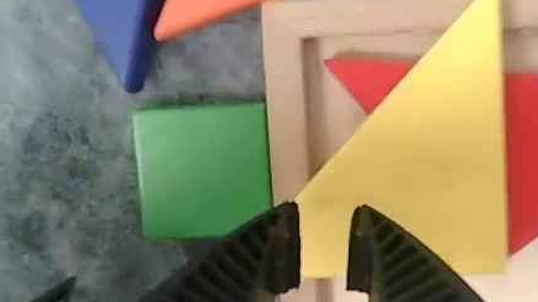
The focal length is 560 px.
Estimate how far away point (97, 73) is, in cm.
15.5
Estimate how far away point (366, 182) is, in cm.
13.6
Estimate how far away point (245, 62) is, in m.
0.151
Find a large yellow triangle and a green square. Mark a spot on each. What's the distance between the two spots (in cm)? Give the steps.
Large yellow triangle: at (423, 161), depth ≈ 13.3 cm
Green square: at (203, 163), depth ≈ 14.5 cm
Gap across the image ≈ 5.6 cm
Depth gap = 14.5 - 13.3 = 1.2 cm
Straight-line distance = sqrt(gap across the image^2 + depth gap^2) = sqrt(5.6^2 + 1.2^2) = 5.7 cm
